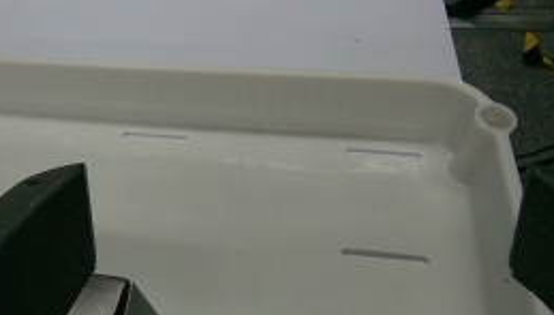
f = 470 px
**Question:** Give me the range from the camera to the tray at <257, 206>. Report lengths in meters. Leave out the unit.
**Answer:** 0.213

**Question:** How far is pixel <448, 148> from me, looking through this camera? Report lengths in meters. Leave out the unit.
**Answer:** 0.225

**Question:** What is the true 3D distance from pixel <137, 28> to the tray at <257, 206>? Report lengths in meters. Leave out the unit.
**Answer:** 0.160

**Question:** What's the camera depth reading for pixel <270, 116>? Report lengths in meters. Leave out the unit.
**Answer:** 0.232

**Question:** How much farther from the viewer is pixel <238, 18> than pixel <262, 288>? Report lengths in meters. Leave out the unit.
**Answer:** 0.112

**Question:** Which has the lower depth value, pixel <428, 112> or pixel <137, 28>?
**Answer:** pixel <428, 112>

